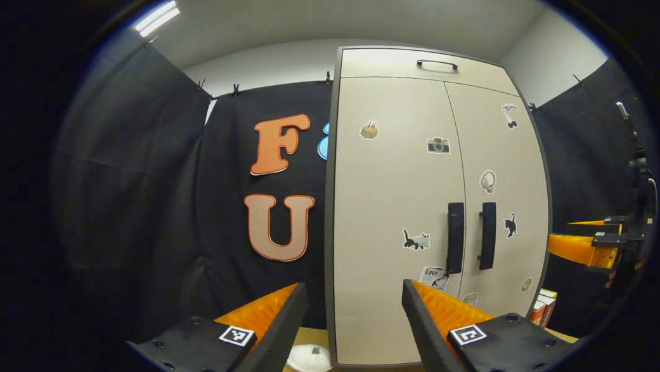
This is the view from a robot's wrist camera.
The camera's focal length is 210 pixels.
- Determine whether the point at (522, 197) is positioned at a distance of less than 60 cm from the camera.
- Yes
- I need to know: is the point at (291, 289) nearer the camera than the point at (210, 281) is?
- Yes
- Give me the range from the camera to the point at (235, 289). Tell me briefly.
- Approximately 80.1 cm.
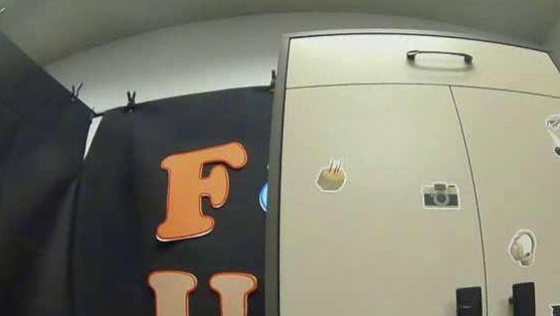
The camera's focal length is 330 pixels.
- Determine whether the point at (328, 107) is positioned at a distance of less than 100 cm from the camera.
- Yes
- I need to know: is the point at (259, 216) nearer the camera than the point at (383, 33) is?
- No
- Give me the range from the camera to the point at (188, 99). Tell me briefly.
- Approximately 112.8 cm.
